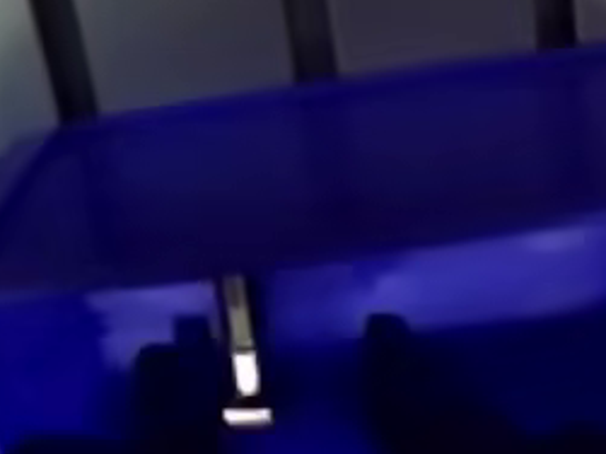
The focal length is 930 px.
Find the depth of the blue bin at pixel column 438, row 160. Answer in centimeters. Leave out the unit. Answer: 14.0
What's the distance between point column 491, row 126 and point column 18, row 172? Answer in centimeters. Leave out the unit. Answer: 8.5
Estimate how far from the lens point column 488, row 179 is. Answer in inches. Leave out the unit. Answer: 5.1
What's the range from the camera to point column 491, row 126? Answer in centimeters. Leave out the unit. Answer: 15.0
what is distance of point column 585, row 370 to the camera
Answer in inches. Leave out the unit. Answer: 8.2
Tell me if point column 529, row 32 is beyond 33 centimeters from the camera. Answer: no
